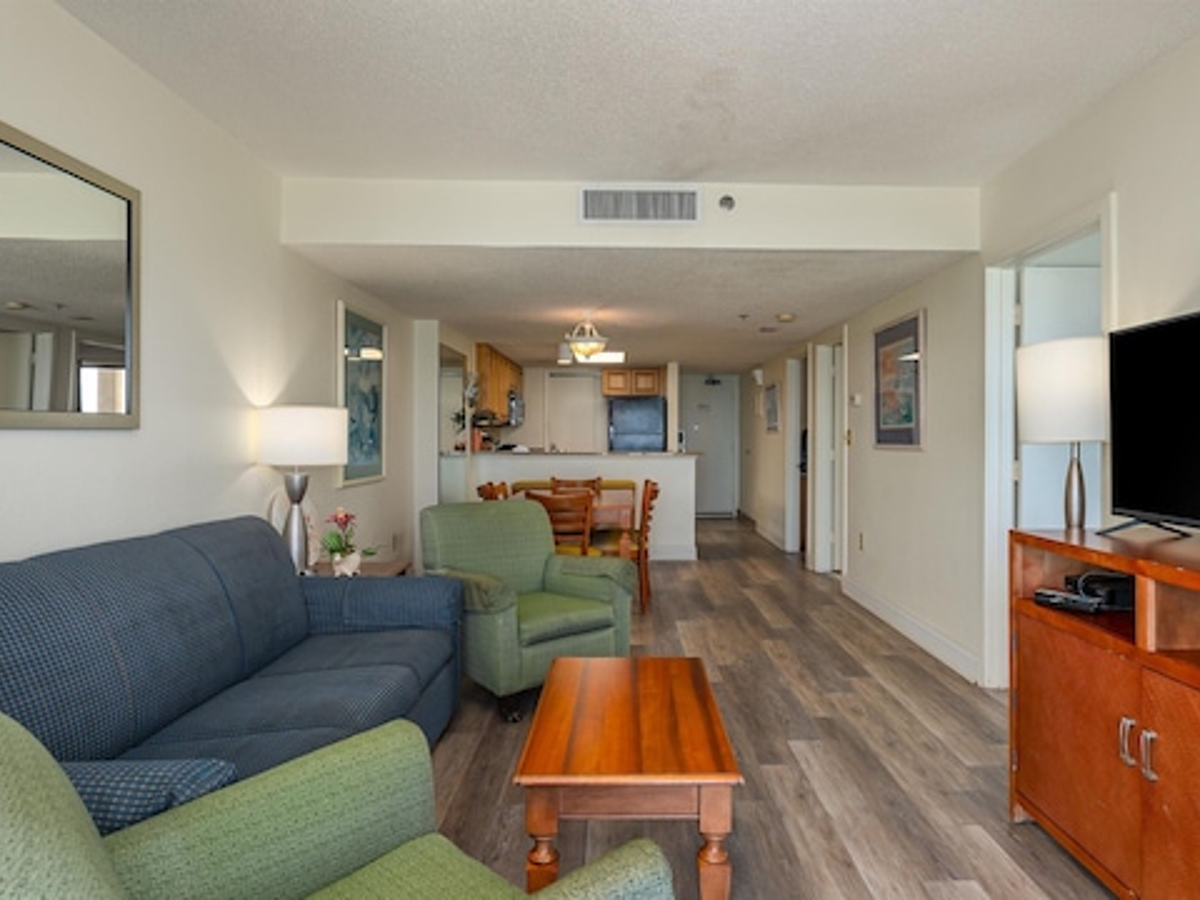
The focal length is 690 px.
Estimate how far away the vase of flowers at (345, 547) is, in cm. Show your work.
Edges: (337, 508), (351, 577)
True size ≈ 31.4 cm
Size in the image = √((351 - 337)² + (577 - 508)²) = 70 px
Depth = focal length × true size / size in the image = 690 × 31.4 / 70 = 309.5 cm
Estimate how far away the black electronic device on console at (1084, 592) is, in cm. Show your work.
Edges: (1034, 592), (1134, 592)
True size ≈ 28.6 cm
Size in the image = 1134 - 1034 = 100 px
Depth = focal length × true size / size in the image = 690 × 28.6 / 100 = 197.3 cm
